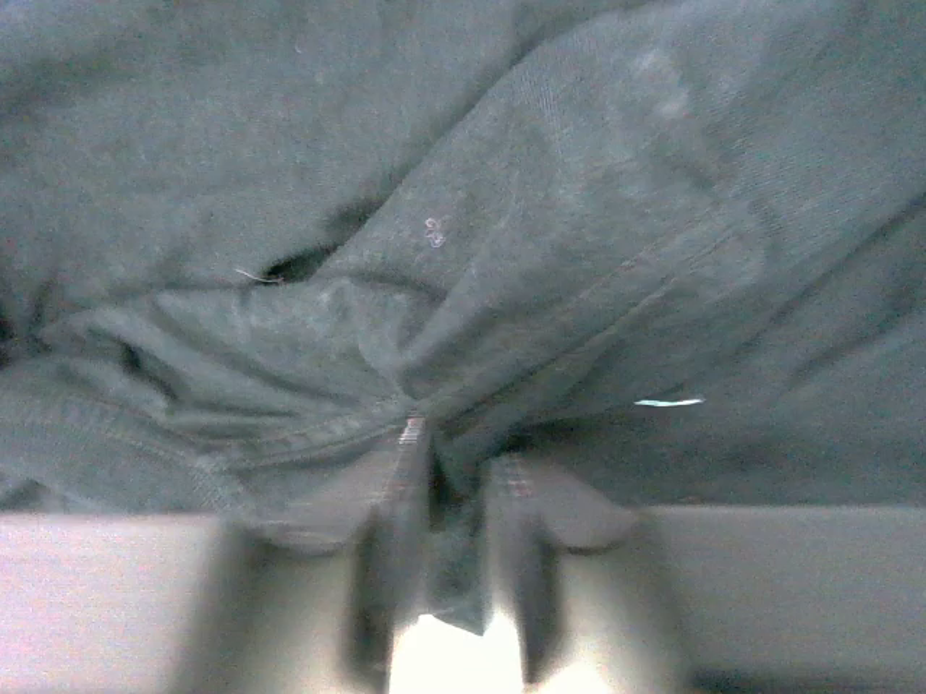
**Question:** sideways move needed to align with the black cloth at (300,224)? Give it in centimetres.
**Answer:** left by 3.9cm

**Question:** Tell me how much farther the gripper must advance to line up with the black cloth at (300,224). Give it in centimetres.
**Answer:** 3.1cm

